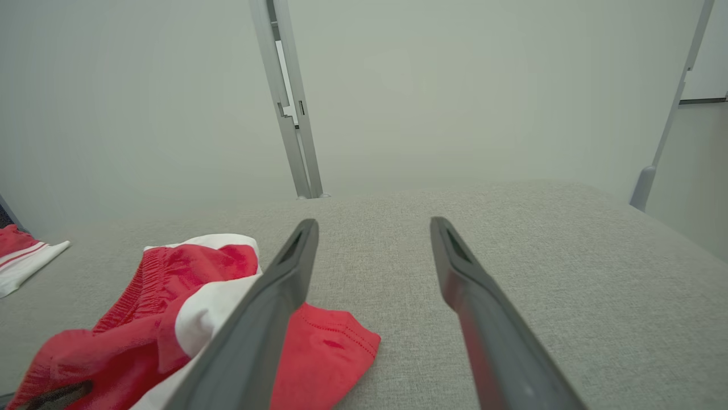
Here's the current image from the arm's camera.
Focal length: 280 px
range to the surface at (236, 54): 654 millimeters.
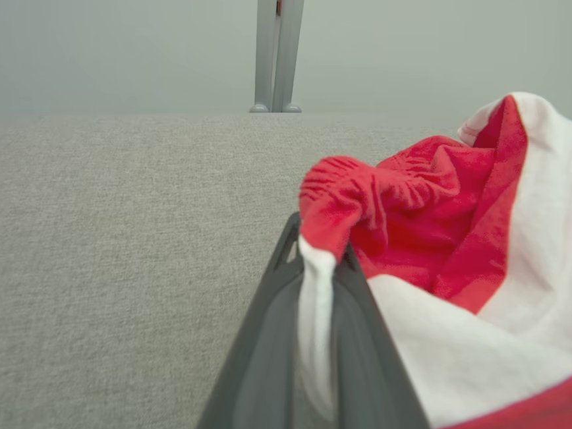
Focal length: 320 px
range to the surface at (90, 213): 203 millimeters.
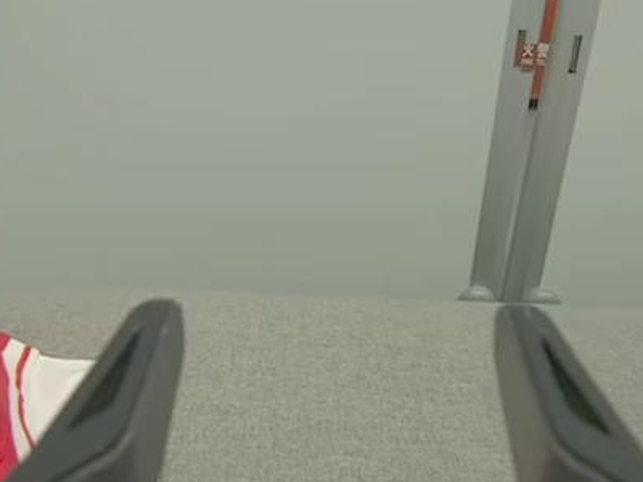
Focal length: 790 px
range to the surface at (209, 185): 766 millimeters.
